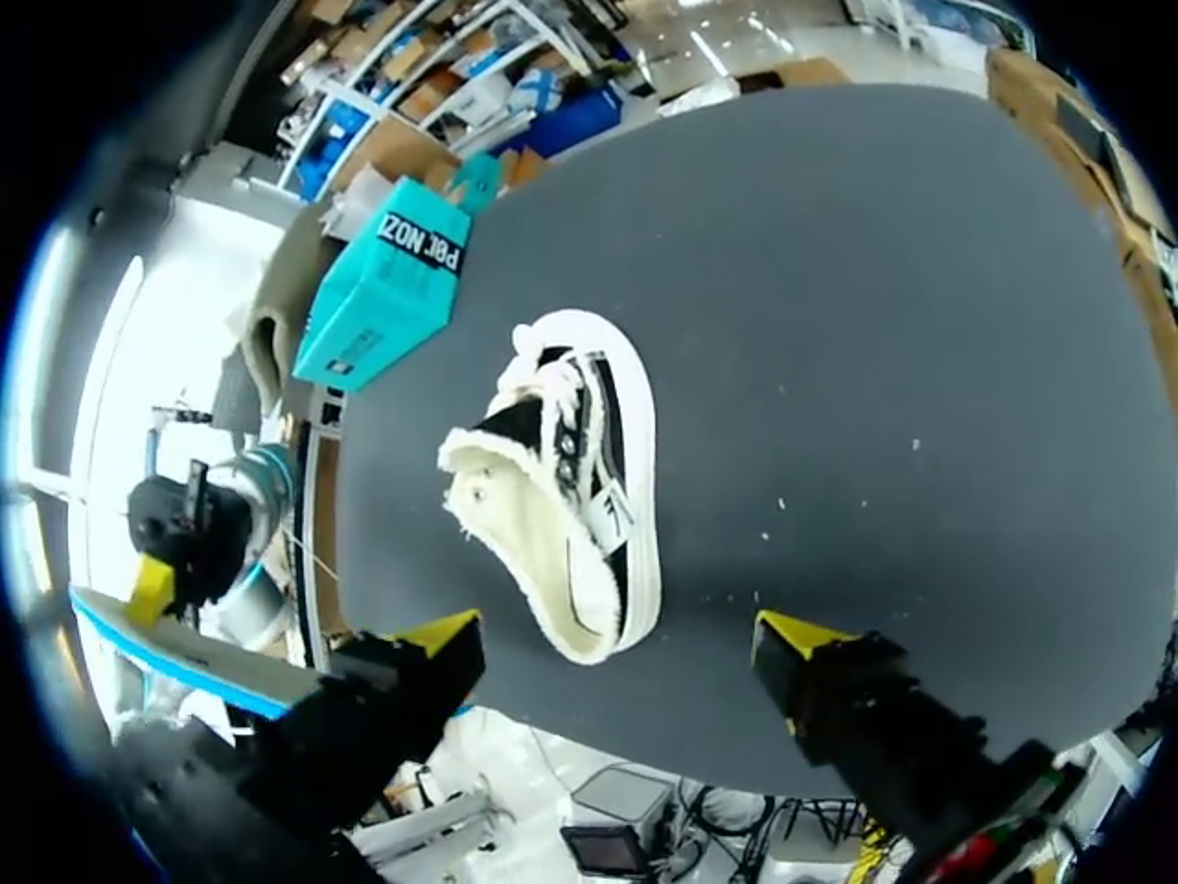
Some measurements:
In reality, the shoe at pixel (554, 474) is 5.4 inches wide.
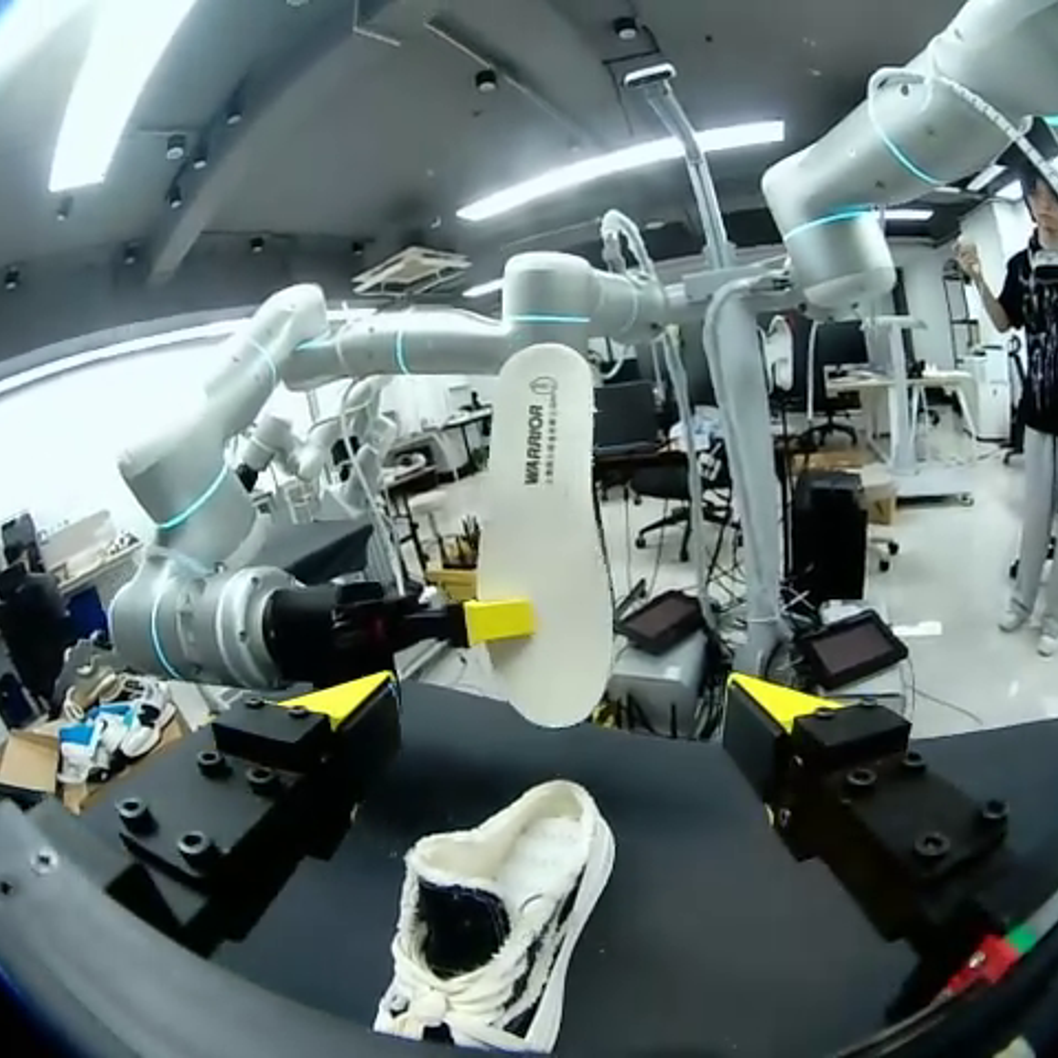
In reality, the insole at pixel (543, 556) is 2.8 inches wide.
